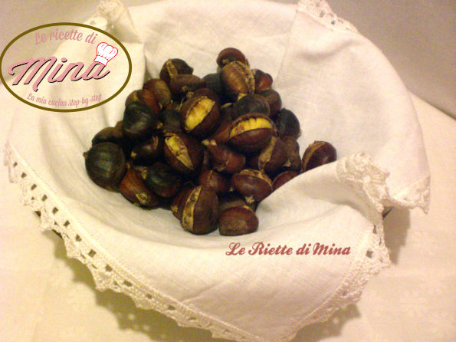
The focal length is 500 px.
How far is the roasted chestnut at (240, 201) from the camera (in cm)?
42.2
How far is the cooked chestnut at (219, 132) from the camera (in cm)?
43.7
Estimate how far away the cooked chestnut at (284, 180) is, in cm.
42.5
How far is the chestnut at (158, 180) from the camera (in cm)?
42.2
